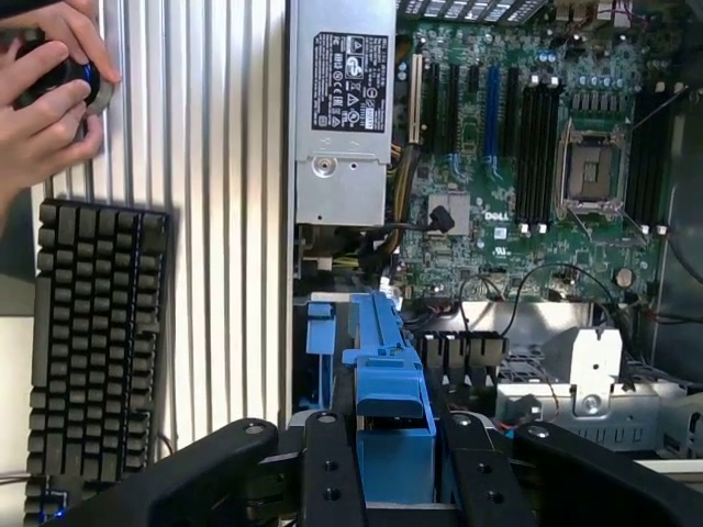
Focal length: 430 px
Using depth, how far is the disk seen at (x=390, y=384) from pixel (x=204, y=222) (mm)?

390 millimetres

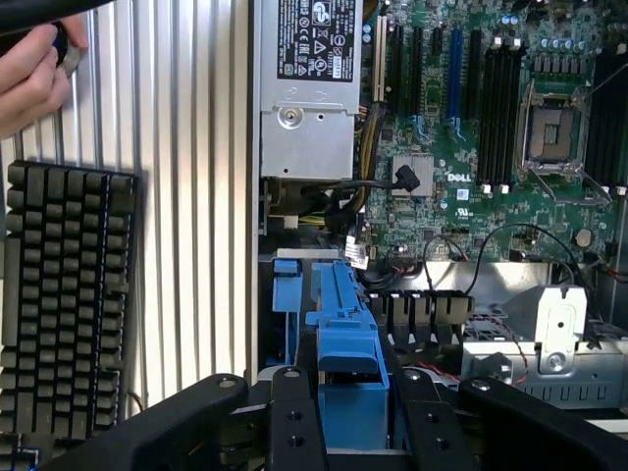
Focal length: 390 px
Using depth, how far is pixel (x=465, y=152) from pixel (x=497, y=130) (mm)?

40 millimetres

